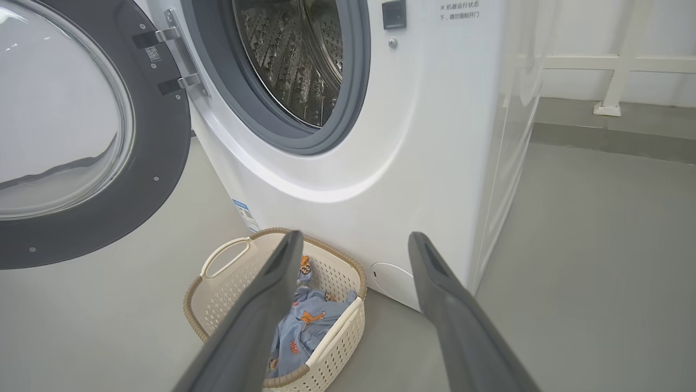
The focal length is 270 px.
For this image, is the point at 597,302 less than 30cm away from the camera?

No

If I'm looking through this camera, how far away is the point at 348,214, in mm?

410mm

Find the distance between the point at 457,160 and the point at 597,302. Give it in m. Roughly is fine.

0.42m

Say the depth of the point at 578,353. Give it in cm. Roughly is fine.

38cm

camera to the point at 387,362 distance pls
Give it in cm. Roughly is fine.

42cm

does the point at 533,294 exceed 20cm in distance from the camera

Yes

